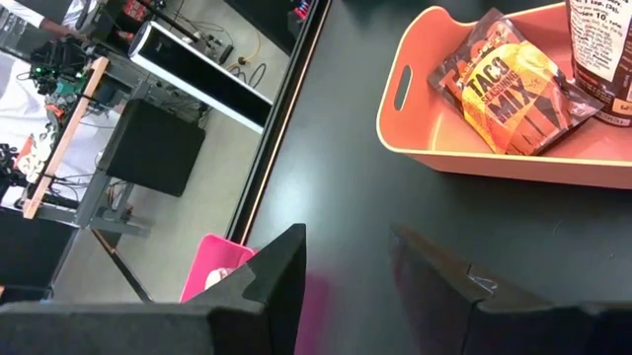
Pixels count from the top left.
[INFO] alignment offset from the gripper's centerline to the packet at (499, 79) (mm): 141 to the right, 44 up
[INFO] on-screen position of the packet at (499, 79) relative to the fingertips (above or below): above
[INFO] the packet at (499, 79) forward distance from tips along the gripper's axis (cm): 18
